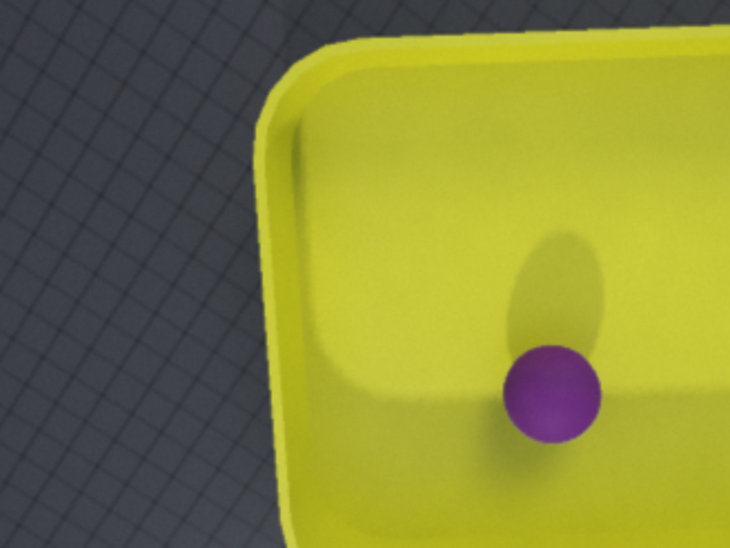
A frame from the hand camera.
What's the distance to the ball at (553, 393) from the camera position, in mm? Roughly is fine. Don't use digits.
One hundred eighty-four millimetres.
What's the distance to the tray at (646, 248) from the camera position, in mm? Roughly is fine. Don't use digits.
Two hundred one millimetres.
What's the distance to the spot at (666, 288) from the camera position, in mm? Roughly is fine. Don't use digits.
Two hundred two millimetres.
